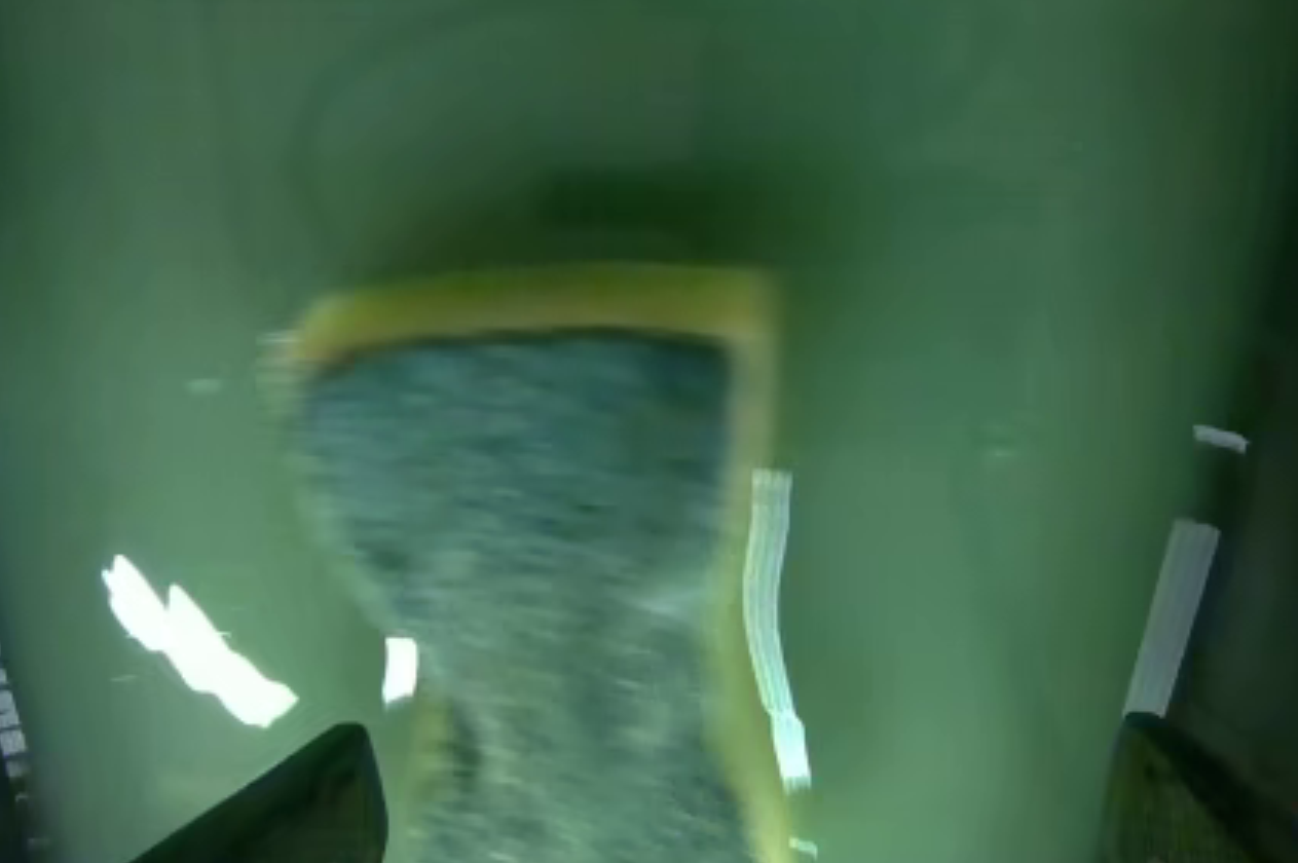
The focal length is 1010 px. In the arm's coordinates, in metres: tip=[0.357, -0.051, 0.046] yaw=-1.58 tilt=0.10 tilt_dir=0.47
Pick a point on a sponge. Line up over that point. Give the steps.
Sponge: at (534, 417)
Going straight down, the gripper lands at: (761, 530)
Error right in the image ~ -0.024 m
Error up in the image ~ 0.027 m
Image right, in the arm's axes = (cos(yaw), sin(yaw)) = (cos(-1.58), sin(-1.58)) = (-0.009, -1.000)
Image up, in the arm's axes = (-sin(yaw), cos(yaw)) = (1.000, -0.009)
Move = error right * image right + error up * image up = -0.024 * (-0.009, -1.000) + 0.027 * (1.000, -0.009) = (0.027, 0.024) m
New position = tip + move = (0.357, -0.051) + (0.027, 0.024) = (0.384, -0.027) m
Length of the move = sqrt(0.027**2 + 0.024**2) = 0.036 m
Lined up to begin with (within 0.02 m)? 0.036 >= 0.02, so no
